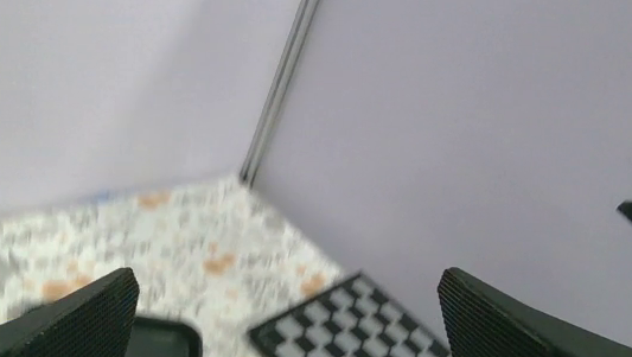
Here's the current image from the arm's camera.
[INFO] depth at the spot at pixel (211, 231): 97.1 cm
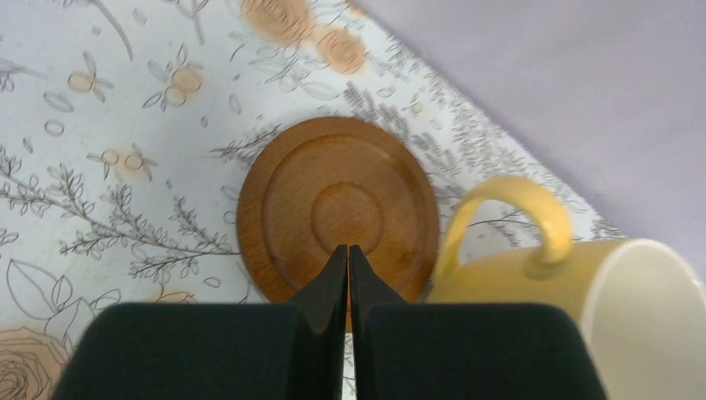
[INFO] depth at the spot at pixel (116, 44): 16.2 cm
